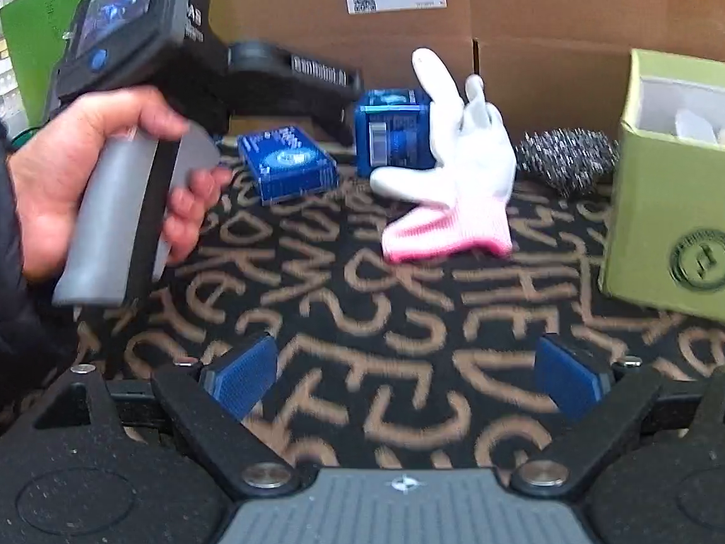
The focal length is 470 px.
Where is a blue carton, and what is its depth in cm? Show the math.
Position in the image: (289, 165)
Edge pixels: (252, 170), (326, 153)
Size in pixels = √((326 − 252)² + (170 − 153)²) = 76 px
True size ≈ 5.6 cm
Distance = focal length × true size / size in pixels = 470 × 5.6 / 76 = 34.6 cm
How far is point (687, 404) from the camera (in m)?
0.076
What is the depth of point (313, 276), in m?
0.250
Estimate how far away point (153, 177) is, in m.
0.183
